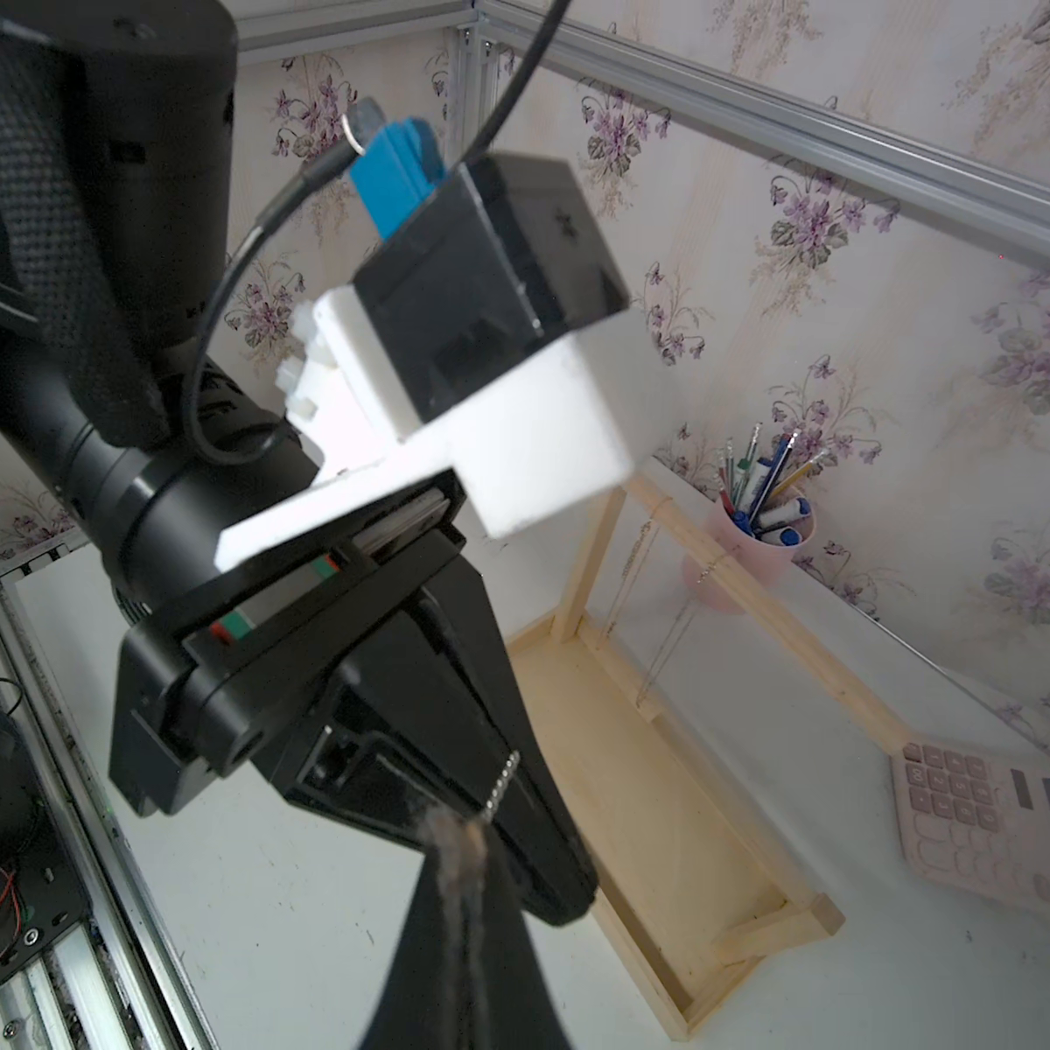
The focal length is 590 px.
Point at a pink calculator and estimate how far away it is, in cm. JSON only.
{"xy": [999, 822], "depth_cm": 51.2}
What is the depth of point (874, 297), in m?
0.55
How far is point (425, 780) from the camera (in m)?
0.14
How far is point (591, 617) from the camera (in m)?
0.64
